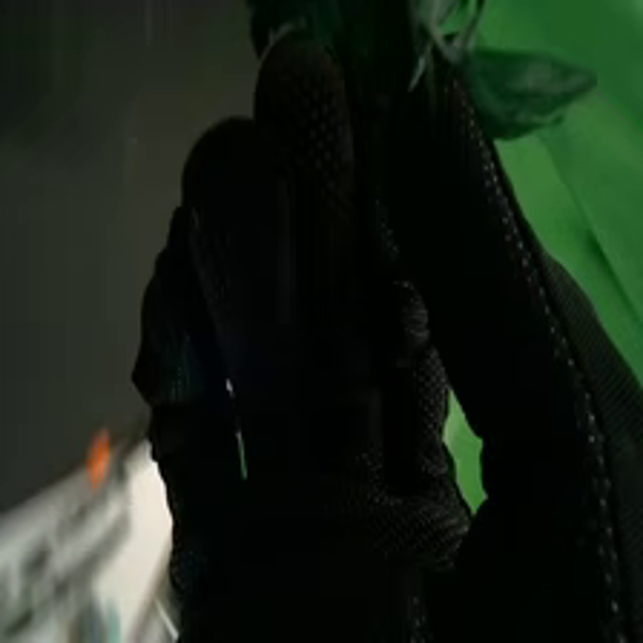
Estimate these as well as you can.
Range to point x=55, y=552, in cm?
Measured from the camera, point x=55, y=552 is 21.4 cm away.
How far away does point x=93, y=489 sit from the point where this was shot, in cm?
From where the picture was taken, point x=93, y=489 is about 22.5 cm away.
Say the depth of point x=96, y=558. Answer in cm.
Seen from the camera, point x=96, y=558 lies at a depth of 25.6 cm.
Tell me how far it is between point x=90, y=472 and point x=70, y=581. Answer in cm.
Taking depth into account, point x=90, y=472 and point x=70, y=581 are 6.4 cm apart.
